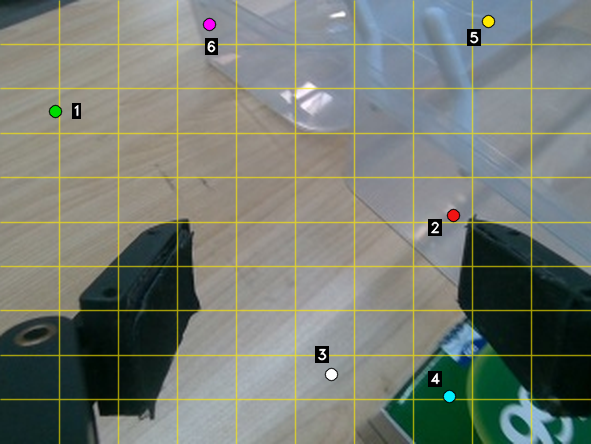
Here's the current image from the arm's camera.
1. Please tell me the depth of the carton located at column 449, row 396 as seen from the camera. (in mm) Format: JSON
{"answer_mm": 142}
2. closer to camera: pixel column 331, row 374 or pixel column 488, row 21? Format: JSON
{"answer": "pixel column 331, row 374"}
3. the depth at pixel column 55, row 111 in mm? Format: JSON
{"answer_mm": 324}
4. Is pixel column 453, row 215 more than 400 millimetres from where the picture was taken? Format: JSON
{"answer": false}
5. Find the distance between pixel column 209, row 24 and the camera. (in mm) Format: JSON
{"answer_mm": 322}
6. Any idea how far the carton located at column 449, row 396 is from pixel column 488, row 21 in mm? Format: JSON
{"answer_mm": 390}
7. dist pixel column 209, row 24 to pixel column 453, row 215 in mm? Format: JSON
{"answer_mm": 244}
